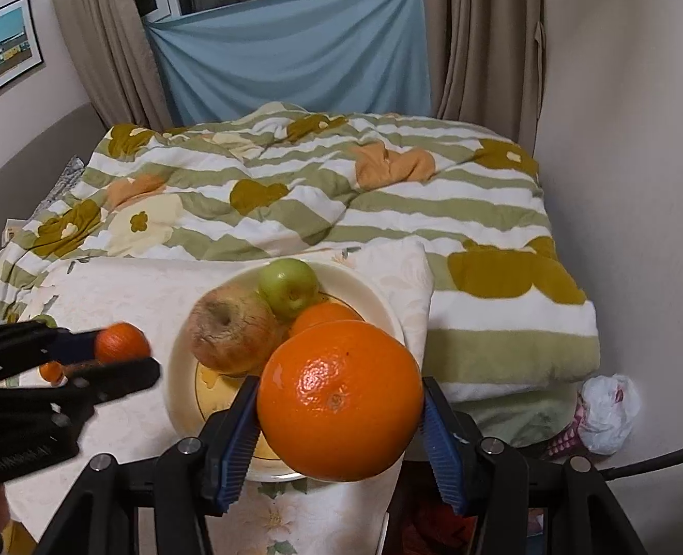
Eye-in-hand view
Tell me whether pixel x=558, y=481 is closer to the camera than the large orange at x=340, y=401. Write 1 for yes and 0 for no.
1

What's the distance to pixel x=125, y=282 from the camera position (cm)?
36.7

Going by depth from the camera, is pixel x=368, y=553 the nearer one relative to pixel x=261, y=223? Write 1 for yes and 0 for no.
1

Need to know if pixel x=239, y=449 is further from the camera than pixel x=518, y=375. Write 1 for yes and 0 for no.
0

